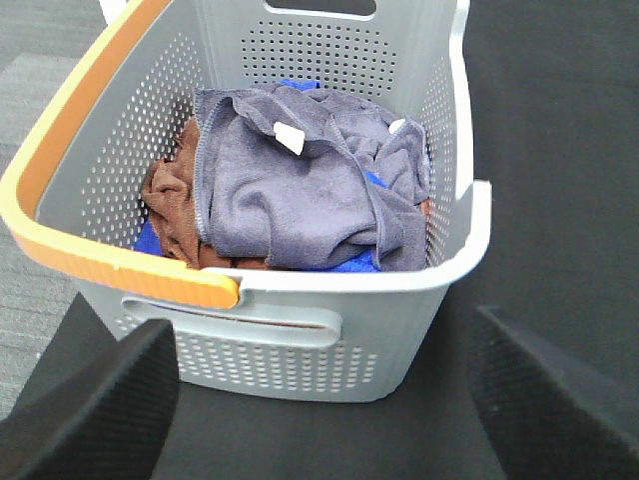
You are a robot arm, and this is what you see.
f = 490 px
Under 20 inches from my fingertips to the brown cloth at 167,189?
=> yes
